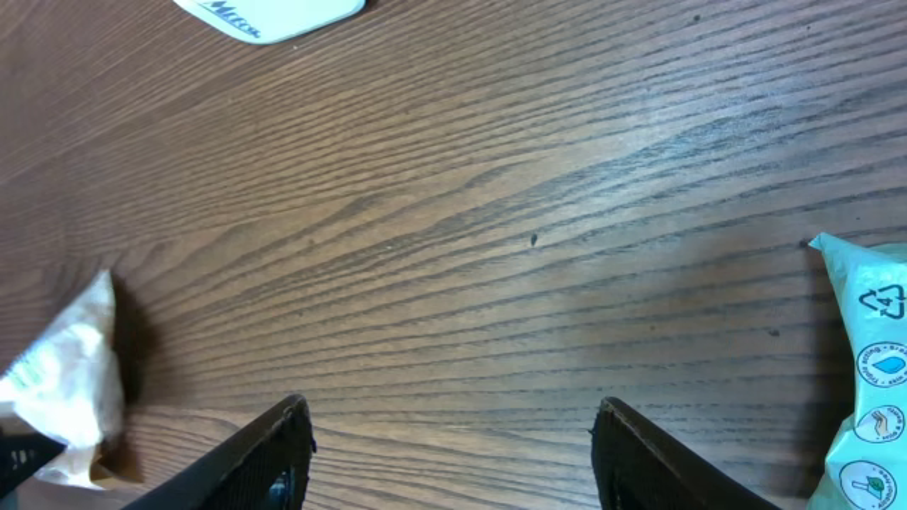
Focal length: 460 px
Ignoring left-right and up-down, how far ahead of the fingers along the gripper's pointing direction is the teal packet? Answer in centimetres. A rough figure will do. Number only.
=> 2
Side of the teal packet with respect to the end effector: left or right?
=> right
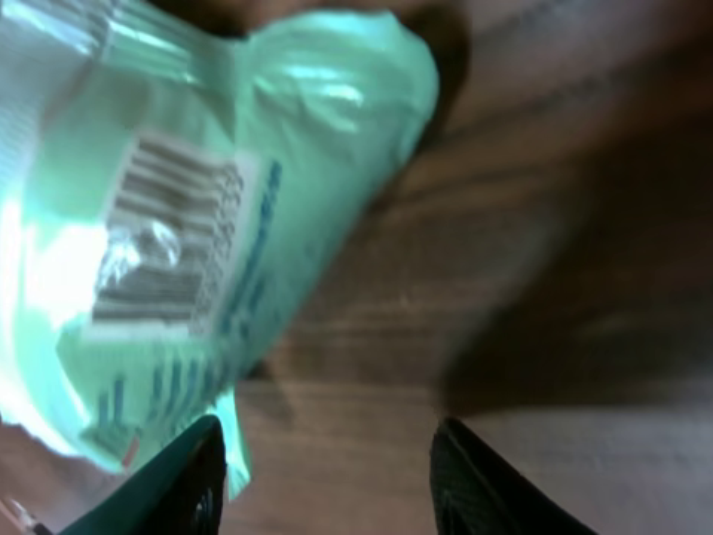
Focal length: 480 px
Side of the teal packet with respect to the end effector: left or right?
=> left
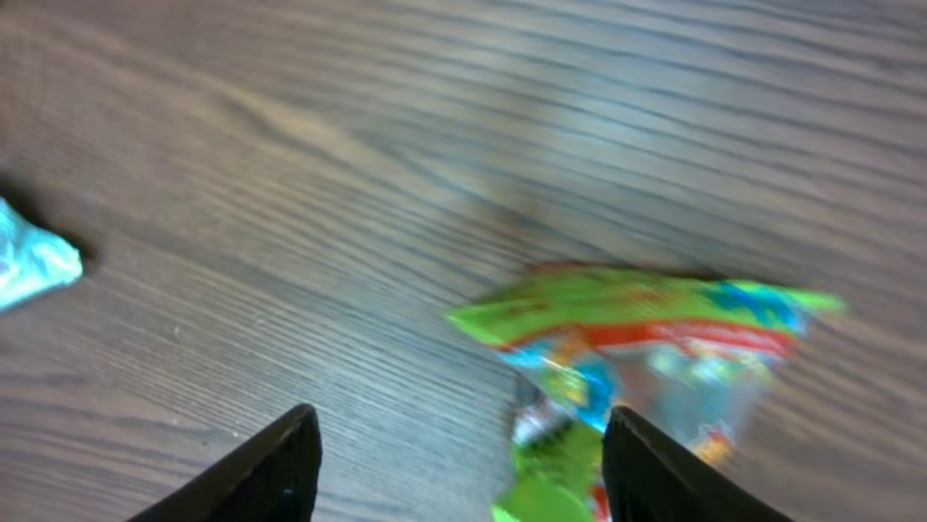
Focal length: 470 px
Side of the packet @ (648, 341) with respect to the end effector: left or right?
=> right
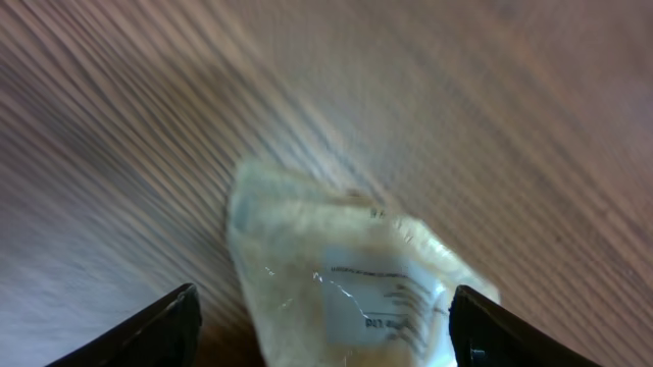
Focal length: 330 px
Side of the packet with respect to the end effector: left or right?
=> right
